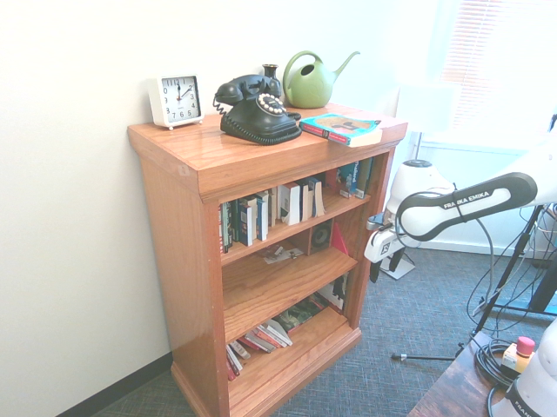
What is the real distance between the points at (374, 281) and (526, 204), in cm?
44.0
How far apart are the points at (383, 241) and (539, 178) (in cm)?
35.1
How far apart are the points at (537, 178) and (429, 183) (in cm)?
22.4
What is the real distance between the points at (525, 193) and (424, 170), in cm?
22.3
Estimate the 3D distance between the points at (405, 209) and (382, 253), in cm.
18.3
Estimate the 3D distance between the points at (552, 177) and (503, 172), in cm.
7.0
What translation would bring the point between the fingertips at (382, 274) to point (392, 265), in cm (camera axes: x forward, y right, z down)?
1.2, 3.4, -2.6
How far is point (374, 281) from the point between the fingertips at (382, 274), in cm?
4.9
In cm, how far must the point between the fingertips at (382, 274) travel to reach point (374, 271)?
6.7
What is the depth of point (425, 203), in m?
0.70
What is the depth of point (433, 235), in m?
0.71
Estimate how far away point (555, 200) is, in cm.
59.8
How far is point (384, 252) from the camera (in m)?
0.88
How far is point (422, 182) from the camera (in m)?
0.79
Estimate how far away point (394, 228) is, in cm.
86.4
